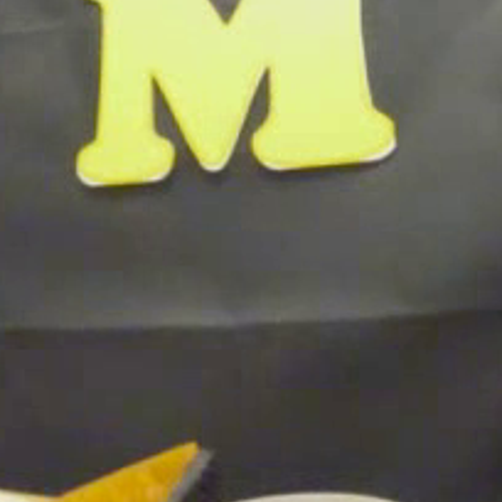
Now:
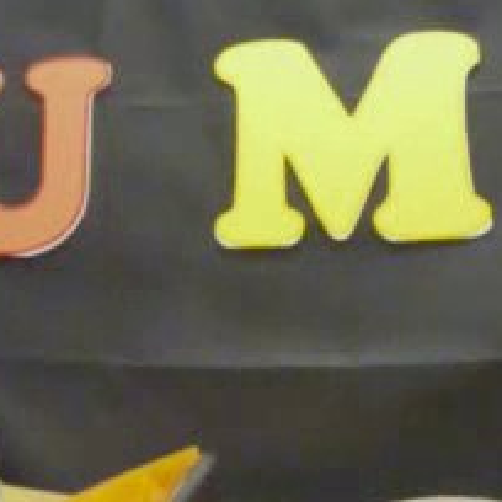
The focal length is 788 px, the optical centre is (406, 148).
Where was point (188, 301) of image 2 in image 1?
[55, 252]
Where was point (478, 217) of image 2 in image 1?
[378, 136]
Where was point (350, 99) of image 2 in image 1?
[226, 6]
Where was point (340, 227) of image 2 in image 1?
[215, 155]
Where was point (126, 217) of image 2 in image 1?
out of view
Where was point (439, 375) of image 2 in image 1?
[338, 336]
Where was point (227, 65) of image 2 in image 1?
out of view
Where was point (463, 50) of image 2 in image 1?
out of view
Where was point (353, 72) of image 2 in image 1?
out of view
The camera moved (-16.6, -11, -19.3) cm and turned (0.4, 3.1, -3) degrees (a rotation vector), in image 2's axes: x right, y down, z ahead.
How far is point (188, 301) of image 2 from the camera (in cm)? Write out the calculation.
Match in image 1: (55, 252)
Lens distortion: too large to triangulate
Estimated depth ≈ 99.2 cm
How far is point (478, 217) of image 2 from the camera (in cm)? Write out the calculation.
Match in image 1: (378, 136)
Lens distortion: too large to triangulate
Estimated depth ≈ 102.0 cm
